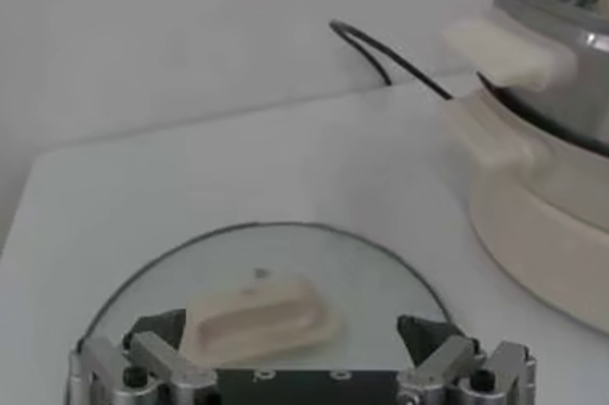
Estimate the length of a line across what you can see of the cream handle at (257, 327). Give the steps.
Real size ≈ 4.8 cm
Edges: (248, 286), (264, 353)
Size in the image = √((264 − 248)² + (353 − 286)²) = 69 px
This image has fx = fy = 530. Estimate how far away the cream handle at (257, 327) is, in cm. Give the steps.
Depth = focal length × real size ÷ size in the image = 530 × 4.8 ÷ 69 = 36.9 cm
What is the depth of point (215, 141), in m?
0.620
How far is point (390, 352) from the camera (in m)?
0.370
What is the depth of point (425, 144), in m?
0.576
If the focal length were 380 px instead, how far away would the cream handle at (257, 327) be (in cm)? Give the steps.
Depth = focal length × real size ÷ size in the image = 380 × 4.8 ÷ 69 = 26.4 cm
